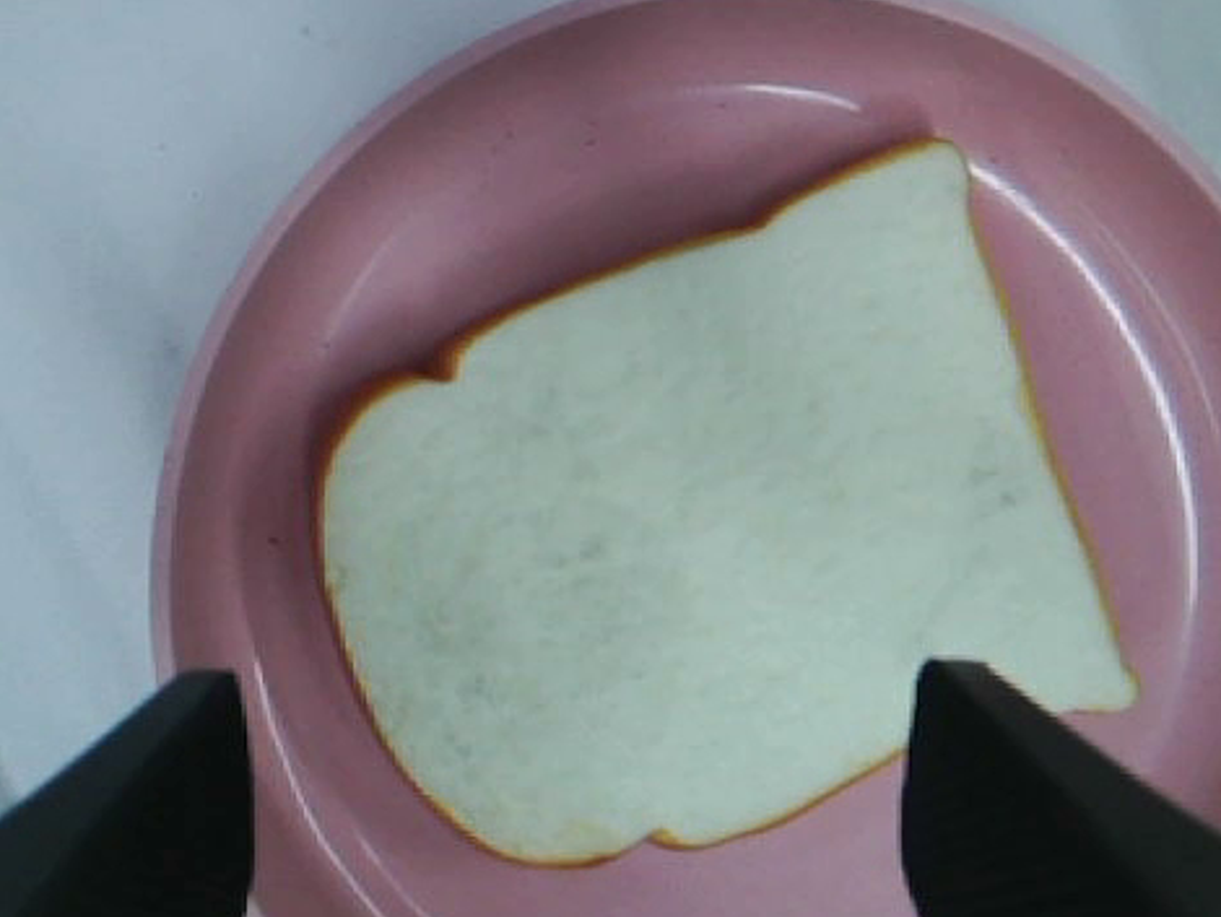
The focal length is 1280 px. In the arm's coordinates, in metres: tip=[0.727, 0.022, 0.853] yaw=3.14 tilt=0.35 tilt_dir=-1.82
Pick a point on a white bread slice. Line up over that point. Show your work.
White bread slice: at (650, 565)
Going straight down, the gripper lands at: (512, 587)
Offset right in the picture ≈ 0.024 m
Offset up in the picture ≈ 0.004 m
Picture right, in the arm's axes = (cos(yaw), sin(yaw)) = (cos(3.14), sin(3.14)) = (-1.000, 0.002)
Picture up, in the arm's axes = (-sin(yaw), cos(yaw)) = (-0.002, -1.000)
Move = offset right × picture right + offset up × picture up = 0.024 × (-1.000, 0.002) + 0.004 × (-0.002, -1.000) = (-0.024, -0.004) m
New position = tip + move = (0.727, 0.022) + (-0.024, -0.004) = (0.703, 0.018) m
Distance to move = √((-0.024)² + (-0.004)²) = 0.024 m
Lined up already (within 0.02 m)? 0.024 ≥ 0.02, so no
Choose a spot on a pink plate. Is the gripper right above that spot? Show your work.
Pink plate: at (627, 123)
Going straight down, the gripper lands at: (512, 587)
Offset right in the picture ≈ 0.021 m
Offset up in the picture ≈ 0.083 m
Picture right, in the arm's axes = (cos(yaw), sin(yaw)) = (cos(3.14), sin(3.14)) = (-1.000, 0.002)
Picture up, in the arm's axes = (-sin(yaw), cos(yaw)) = (-0.002, -1.000)
Move = offset right × picture right + offset up × picture up = 0.021 × (-1.000, 0.002) + 0.083 × (-0.002, -1.000) = (-0.021, -0.083) m
New position = tip + move = (0.727, 0.022) + (-0.021, -0.083) = (0.706, -0.061) m
Distance to move = √((-0.021)² + (-0.083)²) = 0.086 m
Lined up (within 0.02 m)? 0.086 ≥ 0.02, so no
